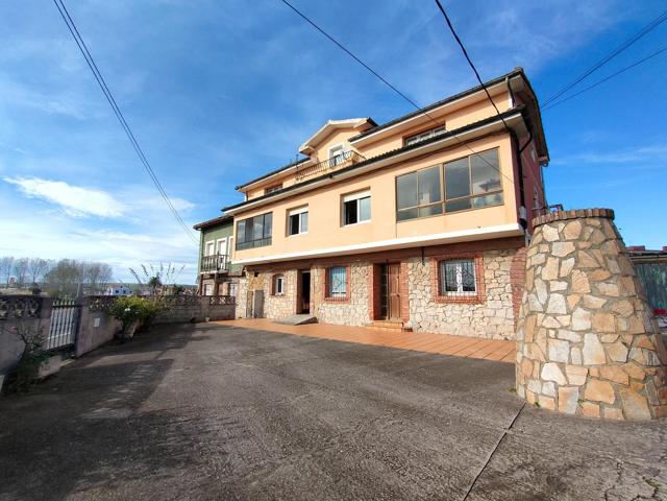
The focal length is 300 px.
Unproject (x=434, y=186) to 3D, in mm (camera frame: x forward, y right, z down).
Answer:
(10070, 3418, -2179)

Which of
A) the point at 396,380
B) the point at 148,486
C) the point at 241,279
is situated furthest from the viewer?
the point at 241,279

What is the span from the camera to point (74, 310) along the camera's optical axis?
7.42 meters

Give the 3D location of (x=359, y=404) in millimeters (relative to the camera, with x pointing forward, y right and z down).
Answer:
(3900, 336, 2024)

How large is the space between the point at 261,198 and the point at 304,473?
15050mm

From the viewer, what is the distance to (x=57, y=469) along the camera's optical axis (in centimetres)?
246

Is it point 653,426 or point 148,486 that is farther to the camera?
point 653,426

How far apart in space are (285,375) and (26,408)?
3.49m

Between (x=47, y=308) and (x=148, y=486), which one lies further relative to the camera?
(x=47, y=308)

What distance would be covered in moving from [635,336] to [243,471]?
166 inches

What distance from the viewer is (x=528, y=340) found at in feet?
12.6

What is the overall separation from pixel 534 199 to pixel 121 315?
1538 centimetres

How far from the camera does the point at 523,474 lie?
2.32 meters

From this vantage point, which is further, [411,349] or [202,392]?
[411,349]

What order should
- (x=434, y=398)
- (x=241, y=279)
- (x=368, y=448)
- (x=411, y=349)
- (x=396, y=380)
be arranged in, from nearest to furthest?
(x=368, y=448)
(x=434, y=398)
(x=396, y=380)
(x=411, y=349)
(x=241, y=279)

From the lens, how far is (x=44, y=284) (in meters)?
9.10

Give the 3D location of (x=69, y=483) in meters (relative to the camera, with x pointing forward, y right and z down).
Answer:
(2.26, -2.02, 1.78)

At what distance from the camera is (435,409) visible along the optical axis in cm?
367

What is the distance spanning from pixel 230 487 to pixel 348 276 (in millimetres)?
10838

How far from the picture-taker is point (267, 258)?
15.8 m

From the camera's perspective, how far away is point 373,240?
37.3 ft

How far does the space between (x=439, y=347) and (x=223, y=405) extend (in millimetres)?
5816

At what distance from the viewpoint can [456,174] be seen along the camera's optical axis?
9531mm
